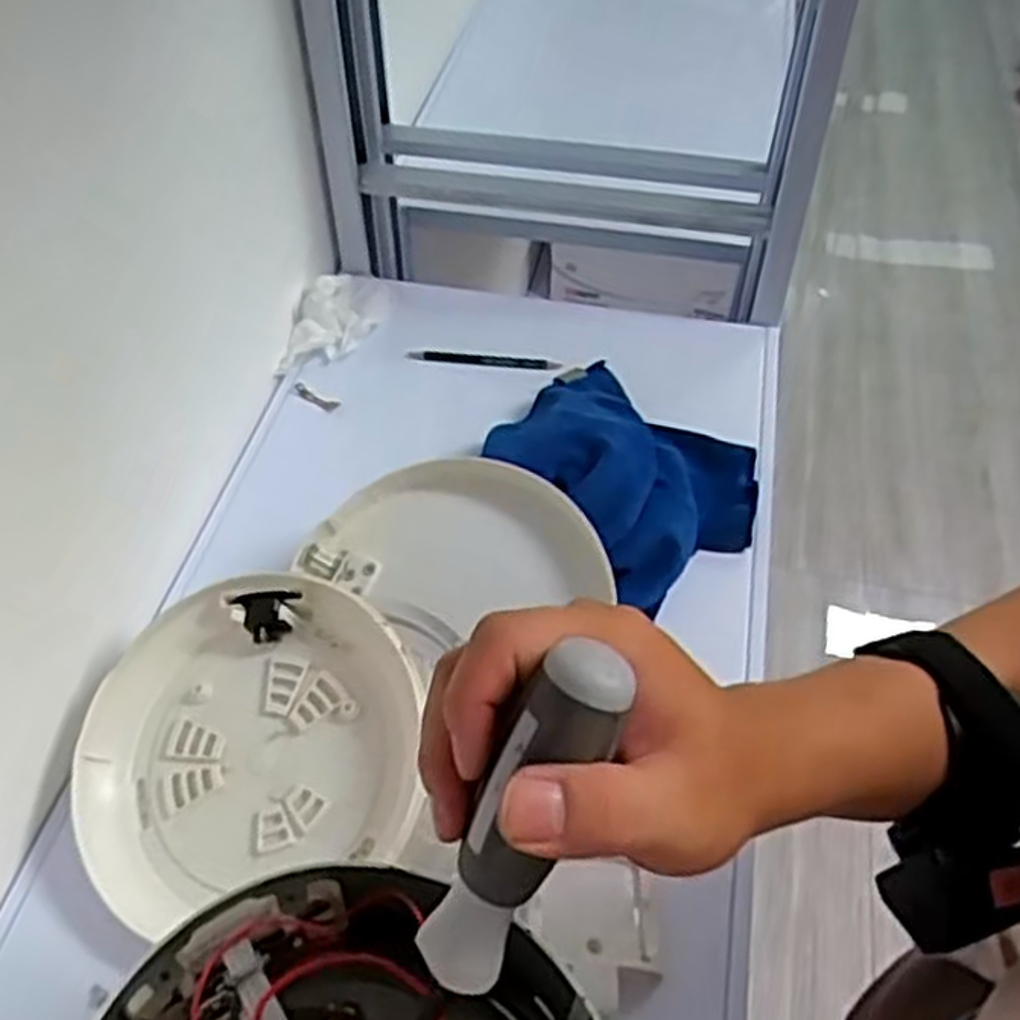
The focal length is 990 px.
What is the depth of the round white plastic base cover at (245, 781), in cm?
57.9
